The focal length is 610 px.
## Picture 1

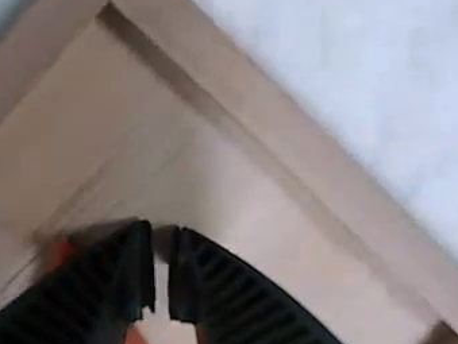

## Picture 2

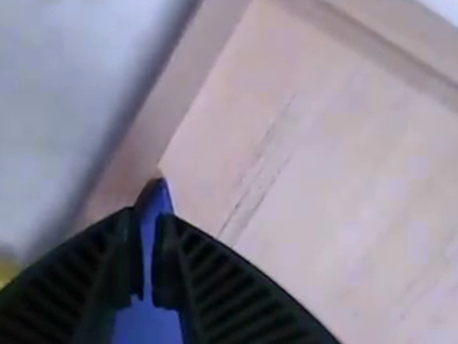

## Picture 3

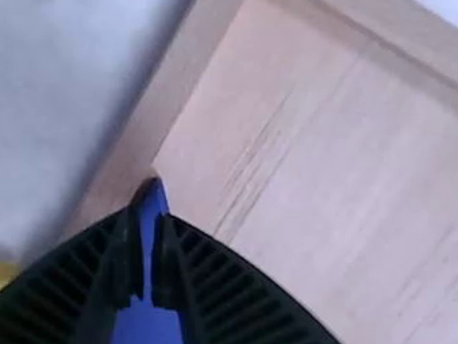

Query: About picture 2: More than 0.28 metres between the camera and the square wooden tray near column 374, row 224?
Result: No
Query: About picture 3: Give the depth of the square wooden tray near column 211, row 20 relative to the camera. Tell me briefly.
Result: It's about 0.139 metres away.
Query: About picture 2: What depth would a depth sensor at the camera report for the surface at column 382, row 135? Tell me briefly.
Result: Somewhere near 0.149 metres.
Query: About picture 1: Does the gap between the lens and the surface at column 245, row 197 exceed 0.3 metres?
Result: No
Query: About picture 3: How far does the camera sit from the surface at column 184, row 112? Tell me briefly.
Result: About 0.143 metres.
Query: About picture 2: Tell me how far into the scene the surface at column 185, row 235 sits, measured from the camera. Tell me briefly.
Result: Estimated at 0.121 metres.
